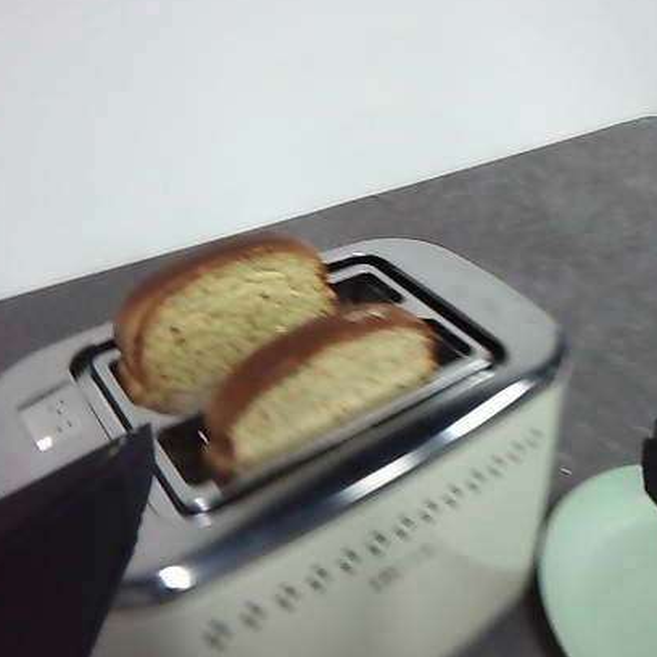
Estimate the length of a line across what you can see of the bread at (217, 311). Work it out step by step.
Physical size ≈ 10.8 cm
Endpoints: (120, 384), (306, 246)
Apparent size = √((306 - 120)² + (384 - 246)²) = 232 px
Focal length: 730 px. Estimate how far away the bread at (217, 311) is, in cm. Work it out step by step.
Distance = focal length × physical size / apparent size = 730 × 10.8 / 232 = 34.0 cm
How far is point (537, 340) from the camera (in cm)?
35.1
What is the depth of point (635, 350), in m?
0.652
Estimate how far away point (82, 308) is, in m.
0.709
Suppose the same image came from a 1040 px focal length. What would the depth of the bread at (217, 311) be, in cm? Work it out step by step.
Distance = focal length × physical size / apparent size = 1040 × 10.8 / 232 = 48.4 cm
